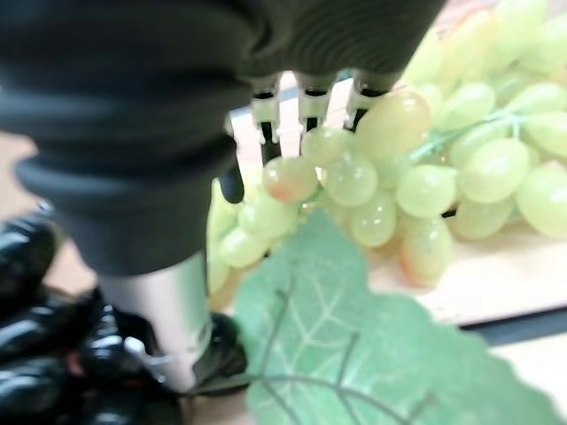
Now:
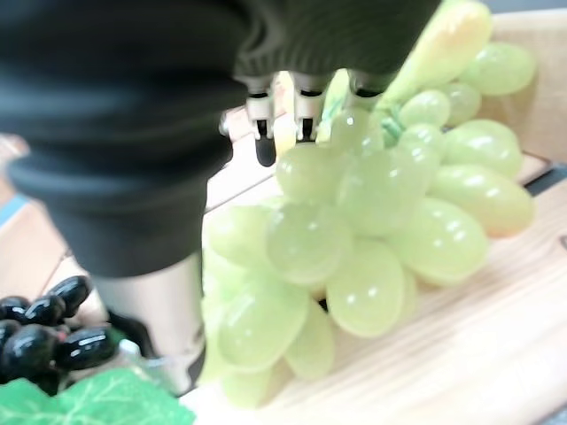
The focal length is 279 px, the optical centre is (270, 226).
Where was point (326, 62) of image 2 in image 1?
on the gripper
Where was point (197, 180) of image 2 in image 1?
on the gripper
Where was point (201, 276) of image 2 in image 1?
on the gripper
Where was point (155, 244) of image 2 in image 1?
on the gripper
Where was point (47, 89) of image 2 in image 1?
on the gripper
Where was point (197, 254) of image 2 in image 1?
on the gripper
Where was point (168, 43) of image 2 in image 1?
on the gripper
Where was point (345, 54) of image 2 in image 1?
on the gripper
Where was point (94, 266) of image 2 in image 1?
on the gripper
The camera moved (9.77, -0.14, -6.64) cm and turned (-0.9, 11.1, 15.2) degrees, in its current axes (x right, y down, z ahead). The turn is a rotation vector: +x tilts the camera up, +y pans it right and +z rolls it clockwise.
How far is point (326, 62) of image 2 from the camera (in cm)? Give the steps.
In image 1: it moves with the camera, so can't triangulate
Depth by eye: about 7.7 cm
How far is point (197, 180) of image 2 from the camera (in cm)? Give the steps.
In image 1: it moves with the camera, so can't triangulate
Depth by eye: about 5.9 cm
